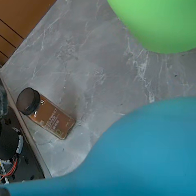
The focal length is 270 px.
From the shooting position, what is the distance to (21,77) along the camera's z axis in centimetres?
66.8

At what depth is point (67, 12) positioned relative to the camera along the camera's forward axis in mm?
680

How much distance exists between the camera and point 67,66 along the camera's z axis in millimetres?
602

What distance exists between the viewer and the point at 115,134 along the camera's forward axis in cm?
15.7

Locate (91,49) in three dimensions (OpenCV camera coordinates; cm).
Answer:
(-1.3, -9.1, 58.4)

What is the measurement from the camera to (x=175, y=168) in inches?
5.70

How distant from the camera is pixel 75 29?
0.633 meters

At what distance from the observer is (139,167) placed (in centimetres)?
14.4

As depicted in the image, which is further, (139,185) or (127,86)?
(127,86)

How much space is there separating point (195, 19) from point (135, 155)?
13.6 cm

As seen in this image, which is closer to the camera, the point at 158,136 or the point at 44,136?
the point at 158,136

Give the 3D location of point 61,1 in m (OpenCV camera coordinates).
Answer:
(-0.086, -0.234, 0.711)

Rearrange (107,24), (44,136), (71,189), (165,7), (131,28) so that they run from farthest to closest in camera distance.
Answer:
1. (107,24)
2. (44,136)
3. (131,28)
4. (165,7)
5. (71,189)

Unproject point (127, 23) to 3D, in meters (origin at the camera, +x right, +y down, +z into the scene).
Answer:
(0.024, -0.060, 0.255)

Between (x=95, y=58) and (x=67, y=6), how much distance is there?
0.192 meters

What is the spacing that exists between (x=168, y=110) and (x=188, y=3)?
10.0 cm

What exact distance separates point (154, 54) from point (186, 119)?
1.175 feet

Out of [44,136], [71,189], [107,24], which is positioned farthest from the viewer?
[107,24]

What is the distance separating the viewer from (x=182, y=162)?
14.6 cm

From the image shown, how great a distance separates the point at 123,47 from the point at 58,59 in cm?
14.9

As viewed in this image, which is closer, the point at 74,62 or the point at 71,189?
the point at 71,189

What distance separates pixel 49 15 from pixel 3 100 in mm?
605

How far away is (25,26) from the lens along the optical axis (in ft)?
2.577
